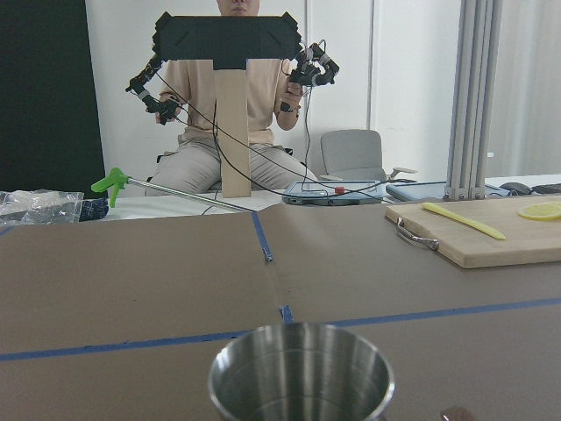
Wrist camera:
Can you tell how far the surface at x=280, y=44 is from the camera in inches? Reply in plain English. The depth at the surface at x=280, y=44 is 48.5 inches.
depth of the surface at x=279, y=364
Report lengths in inches. Reply in plain English. The surface at x=279, y=364 sits 7.6 inches from the camera.
depth of the surface at x=497, y=246
Report lengths in inches. Reply in plain English. Seen from the camera, the surface at x=497, y=246 lies at a depth of 18.7 inches.
